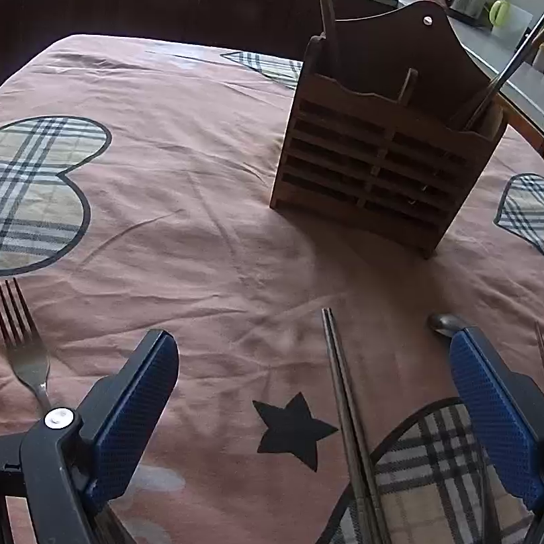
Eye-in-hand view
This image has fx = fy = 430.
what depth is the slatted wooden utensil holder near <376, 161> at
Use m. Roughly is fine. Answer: 0.32 metres
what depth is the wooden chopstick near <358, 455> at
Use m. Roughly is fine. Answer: 0.21 metres
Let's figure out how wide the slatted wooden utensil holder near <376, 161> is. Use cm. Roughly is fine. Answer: 15 centimetres
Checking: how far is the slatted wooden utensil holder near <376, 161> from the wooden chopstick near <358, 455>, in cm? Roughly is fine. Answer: 21 centimetres
